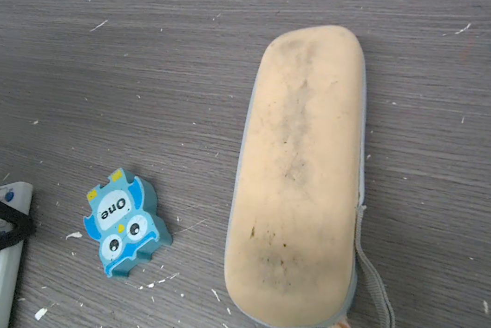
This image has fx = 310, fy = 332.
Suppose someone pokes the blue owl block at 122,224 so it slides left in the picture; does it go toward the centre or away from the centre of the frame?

Away from the centre.

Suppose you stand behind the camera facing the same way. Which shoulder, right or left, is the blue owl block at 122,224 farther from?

Right.

